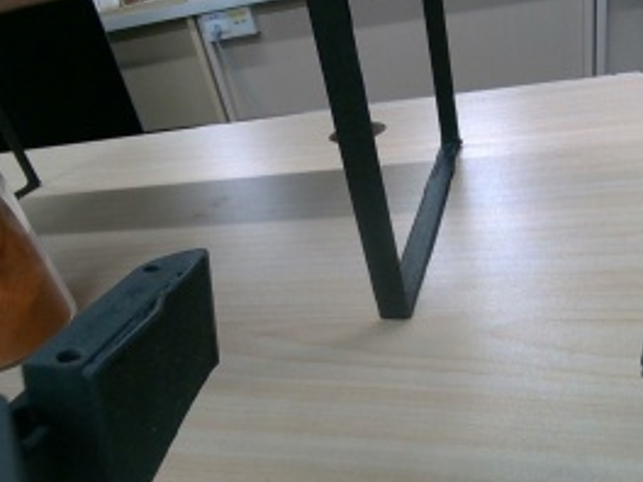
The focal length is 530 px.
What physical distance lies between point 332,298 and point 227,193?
0.168m

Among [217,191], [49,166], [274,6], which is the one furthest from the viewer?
[274,6]

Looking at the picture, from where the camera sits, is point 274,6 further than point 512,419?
Yes

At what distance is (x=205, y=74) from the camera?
159.2 cm

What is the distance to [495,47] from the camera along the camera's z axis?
1346mm

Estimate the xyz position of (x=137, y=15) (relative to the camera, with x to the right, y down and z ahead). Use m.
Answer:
(-0.504, -0.626, 1.527)

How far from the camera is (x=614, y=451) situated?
123mm

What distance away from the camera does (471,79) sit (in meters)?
1.404

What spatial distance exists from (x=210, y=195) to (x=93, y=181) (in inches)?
6.09

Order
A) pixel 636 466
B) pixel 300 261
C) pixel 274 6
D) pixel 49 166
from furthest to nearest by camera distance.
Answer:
pixel 274 6, pixel 49 166, pixel 300 261, pixel 636 466

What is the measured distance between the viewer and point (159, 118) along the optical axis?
1.717m

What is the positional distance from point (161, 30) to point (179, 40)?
0.174ft

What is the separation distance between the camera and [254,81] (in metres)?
1.584

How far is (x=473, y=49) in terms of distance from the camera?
136.4 centimetres

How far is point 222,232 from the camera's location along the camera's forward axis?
0.310 m

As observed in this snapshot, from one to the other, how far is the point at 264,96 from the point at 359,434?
1536 mm

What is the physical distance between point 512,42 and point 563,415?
138.6 centimetres

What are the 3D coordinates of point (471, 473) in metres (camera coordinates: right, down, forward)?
(0.038, 0.059, 0.130)

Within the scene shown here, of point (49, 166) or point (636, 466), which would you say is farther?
point (49, 166)

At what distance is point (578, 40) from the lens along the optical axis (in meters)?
1.278

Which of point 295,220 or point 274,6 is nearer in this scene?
point 295,220

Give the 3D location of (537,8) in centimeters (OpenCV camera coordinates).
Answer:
(54.0, -58.4, 127.0)
